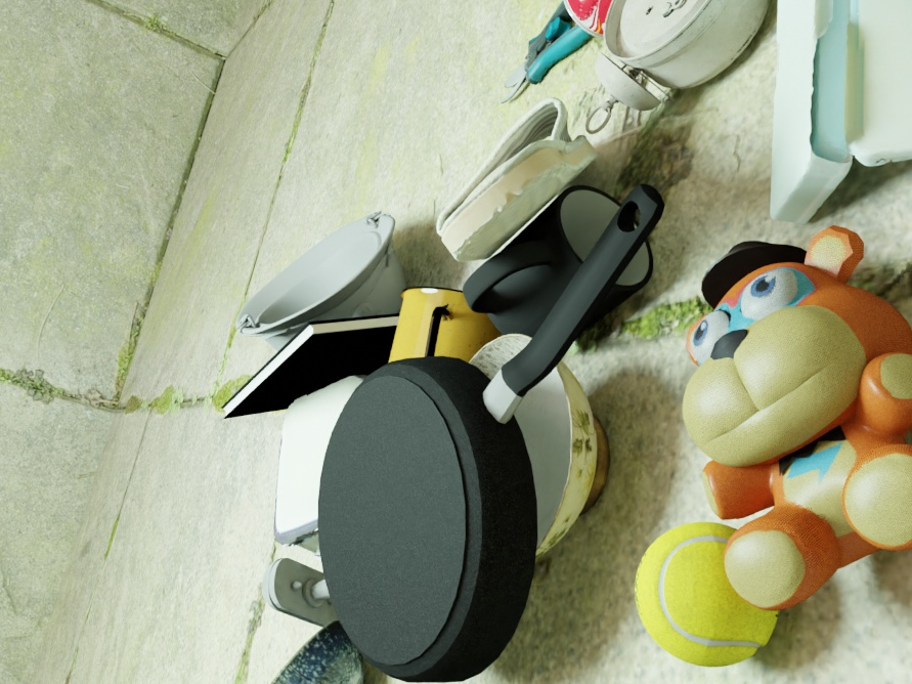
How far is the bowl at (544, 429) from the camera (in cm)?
58.7
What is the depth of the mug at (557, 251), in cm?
60.8
